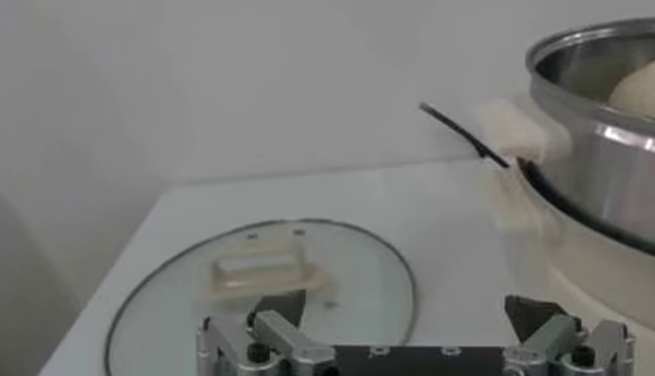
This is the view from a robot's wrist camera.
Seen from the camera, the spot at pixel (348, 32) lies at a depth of 58.8cm.
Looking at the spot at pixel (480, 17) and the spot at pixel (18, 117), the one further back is the spot at pixel (18, 117).
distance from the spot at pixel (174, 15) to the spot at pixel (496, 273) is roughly 46.0cm
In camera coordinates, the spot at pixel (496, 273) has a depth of 44.8cm.
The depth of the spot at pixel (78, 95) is 64.3cm.
